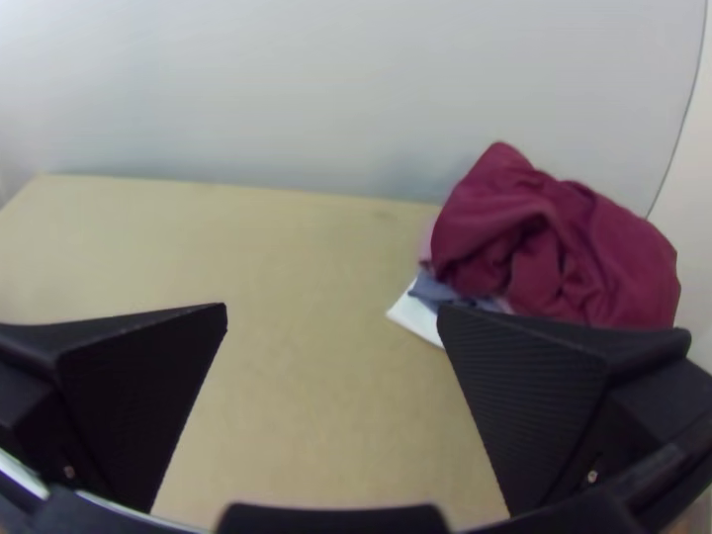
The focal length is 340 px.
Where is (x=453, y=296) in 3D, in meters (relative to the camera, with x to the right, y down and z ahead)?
(0.091, 0.028, 0.309)

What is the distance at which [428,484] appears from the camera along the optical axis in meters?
0.241

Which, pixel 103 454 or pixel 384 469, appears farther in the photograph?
pixel 384 469

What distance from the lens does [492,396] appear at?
78 millimetres

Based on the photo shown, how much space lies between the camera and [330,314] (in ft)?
1.192

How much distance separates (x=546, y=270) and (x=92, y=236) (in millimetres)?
603

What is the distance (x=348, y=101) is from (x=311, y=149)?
0.103m

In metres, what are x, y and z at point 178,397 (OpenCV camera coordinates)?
(-0.045, 0.035, 0.075)

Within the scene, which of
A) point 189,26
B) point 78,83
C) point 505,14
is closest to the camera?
point 505,14

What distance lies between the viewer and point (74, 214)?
46.9 cm

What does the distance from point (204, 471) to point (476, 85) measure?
1.871 ft

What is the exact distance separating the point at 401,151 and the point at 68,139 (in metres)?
0.721

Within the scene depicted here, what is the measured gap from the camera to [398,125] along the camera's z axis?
48.2 centimetres

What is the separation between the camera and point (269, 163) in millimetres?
545

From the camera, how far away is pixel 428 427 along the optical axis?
0.278 m

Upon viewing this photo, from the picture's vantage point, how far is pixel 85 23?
0.338 meters

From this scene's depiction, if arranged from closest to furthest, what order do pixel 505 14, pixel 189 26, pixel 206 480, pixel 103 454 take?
pixel 103 454
pixel 206 480
pixel 505 14
pixel 189 26

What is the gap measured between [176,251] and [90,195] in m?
0.313

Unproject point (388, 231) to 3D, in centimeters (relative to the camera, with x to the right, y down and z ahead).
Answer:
(4.4, -4.7, 46.1)

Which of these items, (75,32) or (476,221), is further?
(75,32)

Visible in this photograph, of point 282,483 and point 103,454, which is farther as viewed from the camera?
point 282,483

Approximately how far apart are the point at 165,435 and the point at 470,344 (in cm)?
8.4

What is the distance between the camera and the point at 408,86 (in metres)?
0.438
